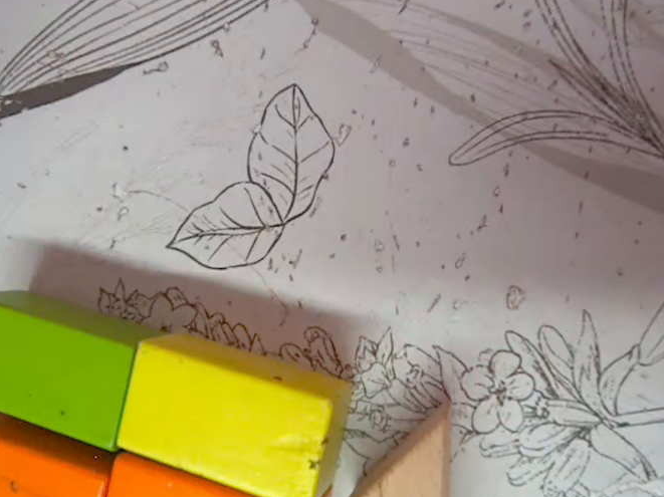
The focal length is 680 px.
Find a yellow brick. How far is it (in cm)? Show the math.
Location: (233, 415)
Edges: (130, 385), (337, 450)
Apparent span = √((337 − 130)² + (450 − 385)²) = 217 px
Real span ≈ 6.2 cm
Distance from the camera = focal length × real span / apparent span = 680 × 6.2 / 217 = 19.4 cm
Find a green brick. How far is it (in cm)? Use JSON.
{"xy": [39, 356], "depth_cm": 20.3}
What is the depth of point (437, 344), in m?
0.208
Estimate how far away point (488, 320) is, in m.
0.205
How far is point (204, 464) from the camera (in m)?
0.190
